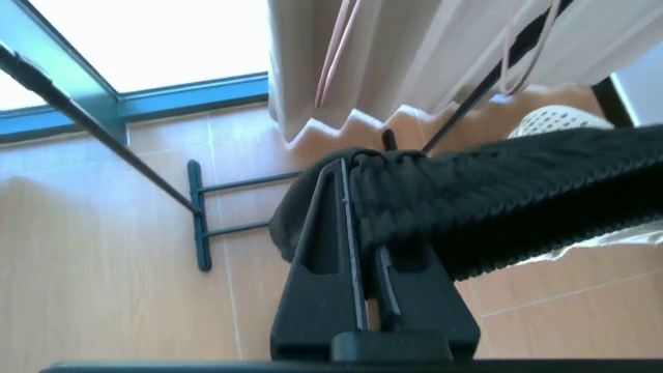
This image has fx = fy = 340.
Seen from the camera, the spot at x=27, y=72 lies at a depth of 43.9 cm.
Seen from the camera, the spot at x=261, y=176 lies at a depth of 126.6 cm.
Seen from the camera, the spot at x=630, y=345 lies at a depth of 119.7 cm.
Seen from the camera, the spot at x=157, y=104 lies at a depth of 124.6 cm.
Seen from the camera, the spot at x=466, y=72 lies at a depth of 109.5 cm.
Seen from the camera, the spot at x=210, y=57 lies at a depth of 116.8 cm.
